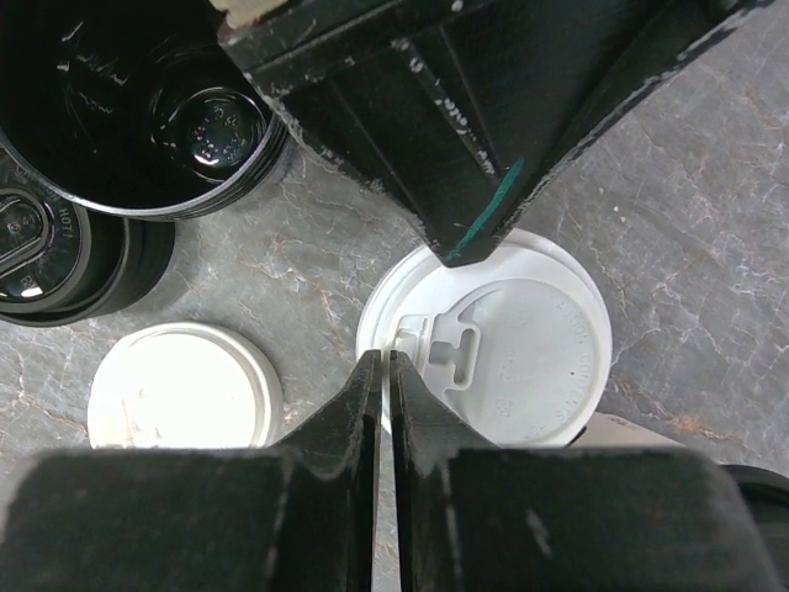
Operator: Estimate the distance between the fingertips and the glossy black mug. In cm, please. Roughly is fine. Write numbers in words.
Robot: Fifteen centimetres
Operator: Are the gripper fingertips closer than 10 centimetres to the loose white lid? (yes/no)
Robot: No
